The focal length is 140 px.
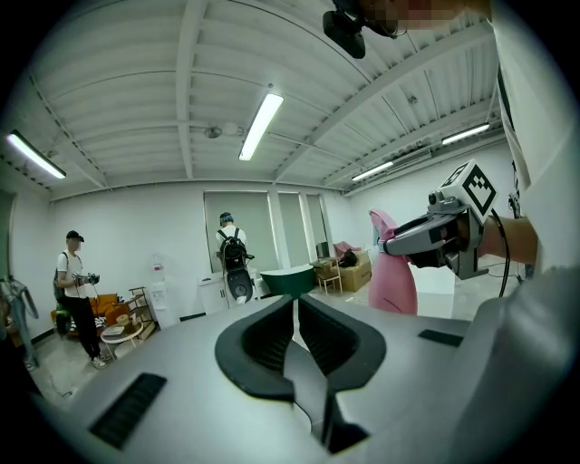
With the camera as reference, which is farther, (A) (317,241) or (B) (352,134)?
(A) (317,241)

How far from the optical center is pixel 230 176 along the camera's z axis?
8.850 feet

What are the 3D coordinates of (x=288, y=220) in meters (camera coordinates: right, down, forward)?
(-0.066, -0.259, 3.664)

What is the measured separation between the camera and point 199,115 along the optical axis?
47.78 inches

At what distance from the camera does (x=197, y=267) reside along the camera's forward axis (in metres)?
2.329

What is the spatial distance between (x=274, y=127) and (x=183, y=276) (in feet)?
10.043

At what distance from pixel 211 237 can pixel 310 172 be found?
2930 mm

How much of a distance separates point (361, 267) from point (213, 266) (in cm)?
304.4

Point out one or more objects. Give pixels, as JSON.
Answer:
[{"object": "bottle", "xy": [395, 275]}]

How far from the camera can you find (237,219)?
2996 mm

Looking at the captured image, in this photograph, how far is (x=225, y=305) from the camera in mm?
2018

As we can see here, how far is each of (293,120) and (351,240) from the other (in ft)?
14.253

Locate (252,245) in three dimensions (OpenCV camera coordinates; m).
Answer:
(-0.895, 0.346, 3.081)

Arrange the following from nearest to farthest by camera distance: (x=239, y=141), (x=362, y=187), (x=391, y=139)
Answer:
(x=239, y=141)
(x=391, y=139)
(x=362, y=187)

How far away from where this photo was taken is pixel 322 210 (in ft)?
14.378

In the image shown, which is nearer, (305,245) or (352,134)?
(352,134)

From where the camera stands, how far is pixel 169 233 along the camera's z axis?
2.106 metres

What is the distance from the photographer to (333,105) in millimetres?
1445
